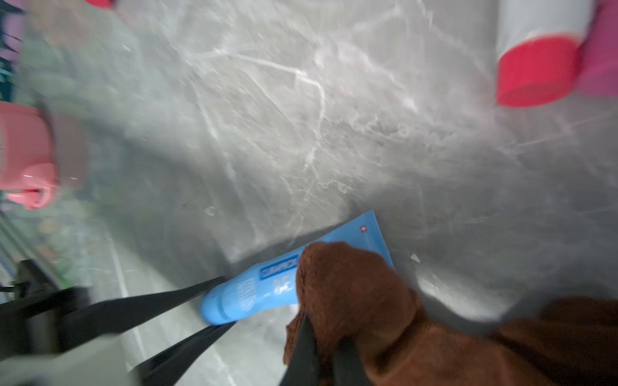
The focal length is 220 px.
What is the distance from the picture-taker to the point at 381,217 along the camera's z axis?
14.5cm

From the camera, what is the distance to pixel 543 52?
3.68 inches

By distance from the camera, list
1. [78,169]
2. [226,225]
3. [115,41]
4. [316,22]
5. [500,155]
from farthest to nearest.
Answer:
1. [78,169]
2. [115,41]
3. [226,225]
4. [316,22]
5. [500,155]

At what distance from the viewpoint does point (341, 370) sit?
60mm

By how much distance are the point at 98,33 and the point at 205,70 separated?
0.200 m

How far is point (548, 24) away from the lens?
0.094m

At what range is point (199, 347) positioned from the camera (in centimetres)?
15.6

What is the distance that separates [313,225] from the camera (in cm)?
16.3

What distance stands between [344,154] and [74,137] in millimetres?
383

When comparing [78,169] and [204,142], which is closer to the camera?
[204,142]

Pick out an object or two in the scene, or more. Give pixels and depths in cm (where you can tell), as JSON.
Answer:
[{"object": "tube", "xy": [264, 290], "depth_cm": 14.4}, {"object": "pink cup", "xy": [27, 154]}]

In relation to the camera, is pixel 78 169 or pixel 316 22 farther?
pixel 78 169

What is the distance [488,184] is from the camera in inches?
4.86

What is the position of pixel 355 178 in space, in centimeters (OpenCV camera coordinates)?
(2.8, -0.7, 15.1)

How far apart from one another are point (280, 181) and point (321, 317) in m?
0.115

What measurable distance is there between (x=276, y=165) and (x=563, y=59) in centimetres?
16.4

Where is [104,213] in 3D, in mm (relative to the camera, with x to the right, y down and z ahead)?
(-264, 29, 270)

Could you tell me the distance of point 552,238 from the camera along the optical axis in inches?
4.46
